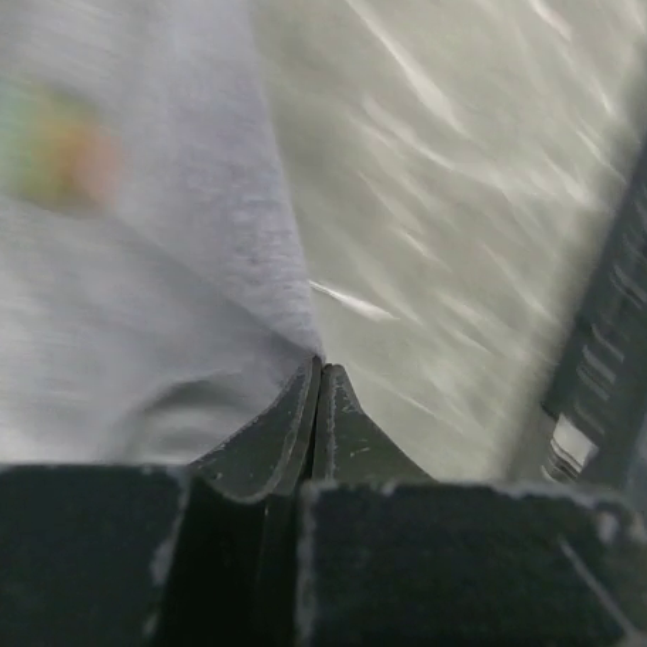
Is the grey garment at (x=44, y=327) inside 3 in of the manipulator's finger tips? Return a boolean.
False

